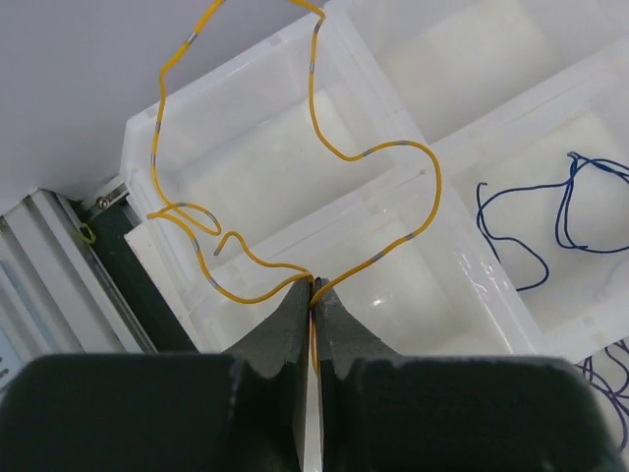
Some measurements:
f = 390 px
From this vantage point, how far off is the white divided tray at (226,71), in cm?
Approximately 23.6 cm.
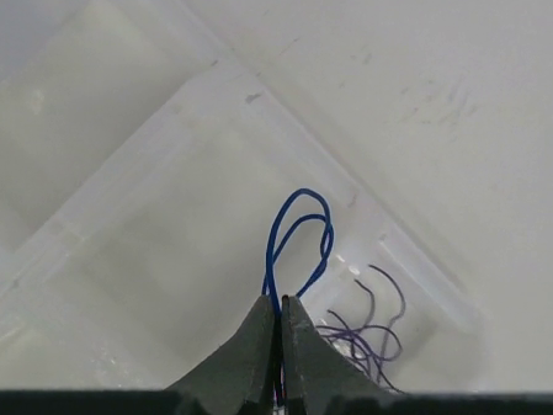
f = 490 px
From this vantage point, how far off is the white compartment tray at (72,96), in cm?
Approximately 32.8 cm.
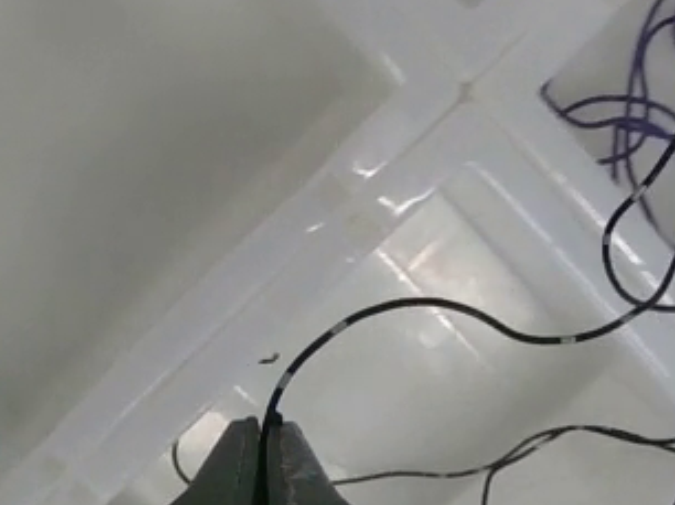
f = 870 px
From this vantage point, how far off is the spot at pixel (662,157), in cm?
Approximately 26.5 cm.
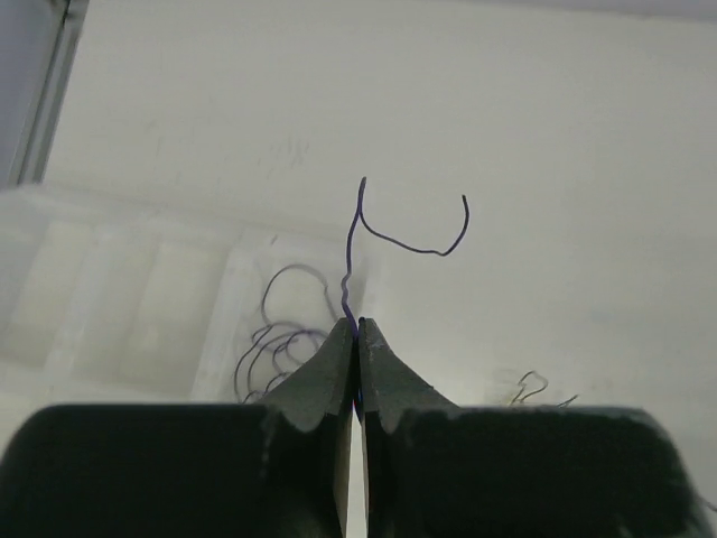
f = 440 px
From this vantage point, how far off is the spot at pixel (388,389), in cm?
Approximately 8.5 cm.
